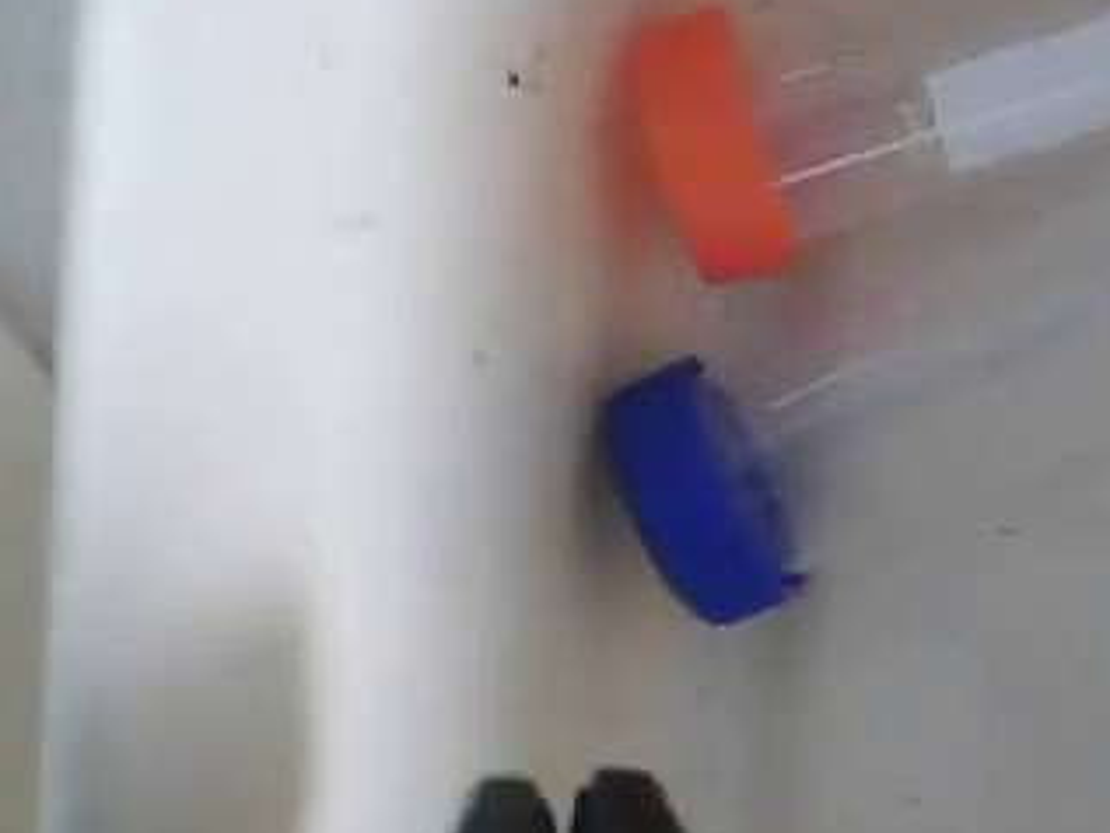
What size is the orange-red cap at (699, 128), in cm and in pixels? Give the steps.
Real size: about 3.2 cm
Edges: (668, 18), (743, 277)
Size in the image = sqrt((743 - 668)^2 + (277 - 18)^2) = 270 px
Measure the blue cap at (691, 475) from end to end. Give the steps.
Real size: about 3.2 cm
Edges: (644, 380), (760, 612)
Size in the image = sqrt((760 - 644)^2 + (612 - 380)^2) = 259 px
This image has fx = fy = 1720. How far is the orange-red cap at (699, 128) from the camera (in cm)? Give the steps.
Distance from the camera = focal length * real size / size in the image = 1720 * 3.2 / 270 = 20.4 cm
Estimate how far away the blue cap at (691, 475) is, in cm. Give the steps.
Distance from the camera = focal length * real size / size in the image = 1720 * 3.2 / 259 = 21.3 cm
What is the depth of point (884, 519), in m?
0.229
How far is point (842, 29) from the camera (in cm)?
22.1
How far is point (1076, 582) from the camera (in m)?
0.224
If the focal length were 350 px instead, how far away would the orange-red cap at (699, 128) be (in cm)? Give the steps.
Distance from the camera = focal length * real size / size in the image = 350 * 3.2 / 270 = 4.1 cm
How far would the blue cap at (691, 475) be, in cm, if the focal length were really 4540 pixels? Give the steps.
Distance from the camera = focal length * real size / size in the image = 4540 * 3.2 / 259 = 56.1 cm
